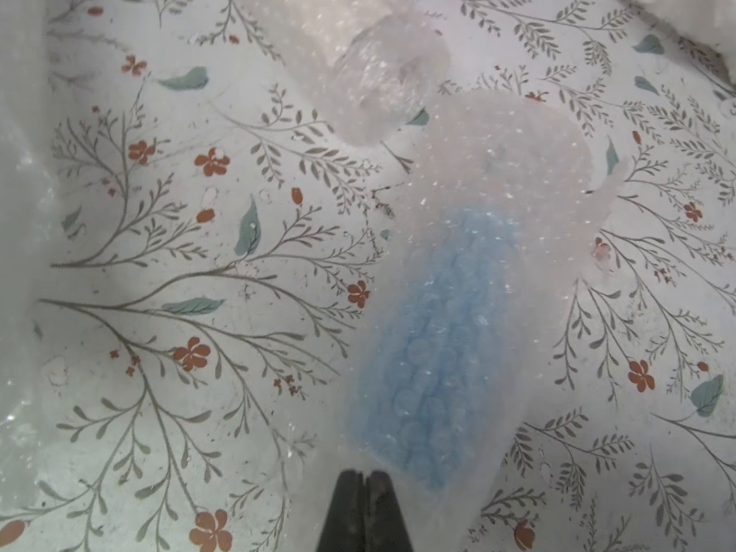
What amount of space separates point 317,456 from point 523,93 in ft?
0.85

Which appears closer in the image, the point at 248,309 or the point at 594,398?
the point at 248,309

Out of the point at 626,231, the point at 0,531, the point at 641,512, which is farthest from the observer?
the point at 626,231

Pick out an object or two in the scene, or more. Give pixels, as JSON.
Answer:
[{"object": "vase", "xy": [442, 345]}]

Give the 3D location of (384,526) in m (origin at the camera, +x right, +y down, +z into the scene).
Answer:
(0.003, 0.043, 0.076)

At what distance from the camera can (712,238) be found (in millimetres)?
295

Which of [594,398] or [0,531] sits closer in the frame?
[0,531]

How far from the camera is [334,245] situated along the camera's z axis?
0.746 feet

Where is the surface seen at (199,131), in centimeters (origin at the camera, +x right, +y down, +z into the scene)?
(-9.4, -7.6, 22.4)

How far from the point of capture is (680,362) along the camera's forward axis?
26.4 cm

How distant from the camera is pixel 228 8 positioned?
246 millimetres

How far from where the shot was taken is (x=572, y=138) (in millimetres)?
275

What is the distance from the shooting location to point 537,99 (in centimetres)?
28.7

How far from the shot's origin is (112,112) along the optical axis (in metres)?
0.21

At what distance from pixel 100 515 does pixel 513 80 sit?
0.33 meters

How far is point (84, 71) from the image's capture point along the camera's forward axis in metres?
0.22

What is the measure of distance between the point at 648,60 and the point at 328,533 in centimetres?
39.7

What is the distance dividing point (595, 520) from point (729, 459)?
10.5 cm
